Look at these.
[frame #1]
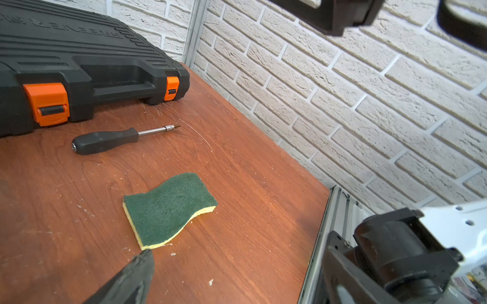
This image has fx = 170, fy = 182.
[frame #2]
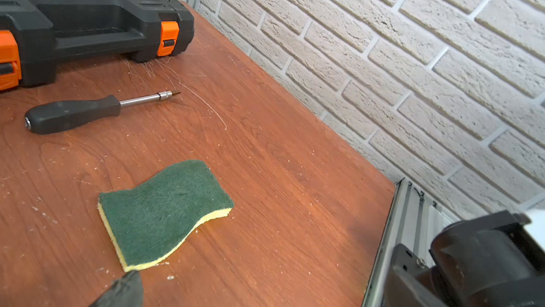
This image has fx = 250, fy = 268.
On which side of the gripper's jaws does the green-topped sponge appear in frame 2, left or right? left
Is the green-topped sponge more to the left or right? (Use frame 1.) left
